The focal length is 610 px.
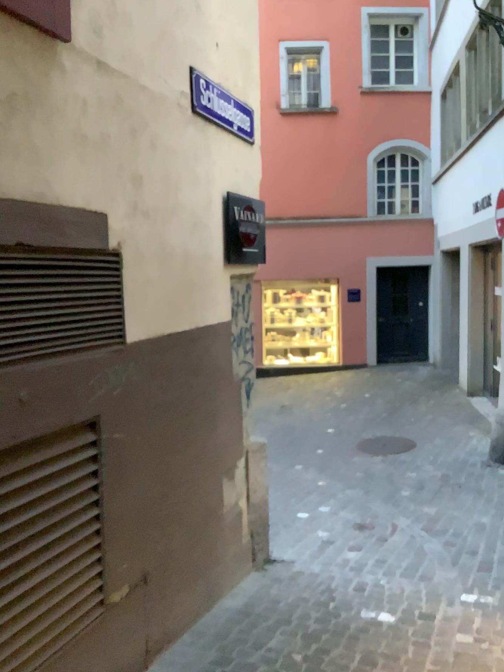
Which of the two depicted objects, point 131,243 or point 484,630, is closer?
point 131,243

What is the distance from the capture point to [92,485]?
2293 millimetres

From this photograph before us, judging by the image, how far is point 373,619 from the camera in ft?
10.7

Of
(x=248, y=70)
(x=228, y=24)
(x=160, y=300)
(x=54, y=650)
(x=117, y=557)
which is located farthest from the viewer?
(x=248, y=70)

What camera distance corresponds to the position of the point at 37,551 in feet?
6.62

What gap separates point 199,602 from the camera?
3.20 meters

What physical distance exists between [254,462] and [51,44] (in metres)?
2.82

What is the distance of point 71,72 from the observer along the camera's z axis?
2102 mm

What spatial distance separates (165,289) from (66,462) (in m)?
0.93

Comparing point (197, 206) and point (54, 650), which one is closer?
point (54, 650)

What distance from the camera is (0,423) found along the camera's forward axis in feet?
6.05

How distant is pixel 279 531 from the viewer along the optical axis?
14.9 feet

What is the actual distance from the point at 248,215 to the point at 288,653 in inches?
91.2

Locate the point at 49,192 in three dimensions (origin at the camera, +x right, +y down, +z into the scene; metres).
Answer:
(-0.67, -0.47, 1.99)

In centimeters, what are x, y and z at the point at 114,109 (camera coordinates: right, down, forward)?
(-53, -88, 235)

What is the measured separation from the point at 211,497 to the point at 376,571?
4.30 ft

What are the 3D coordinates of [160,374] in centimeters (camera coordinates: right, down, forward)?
(-41, 17, 274)

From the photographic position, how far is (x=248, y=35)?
372cm

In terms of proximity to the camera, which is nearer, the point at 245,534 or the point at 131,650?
the point at 131,650

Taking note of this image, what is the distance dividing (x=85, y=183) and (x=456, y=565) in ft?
11.0

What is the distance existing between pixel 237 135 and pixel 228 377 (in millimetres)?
1425

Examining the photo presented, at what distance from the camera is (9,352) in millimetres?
1871

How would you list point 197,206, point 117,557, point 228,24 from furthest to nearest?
1. point 228,24
2. point 197,206
3. point 117,557
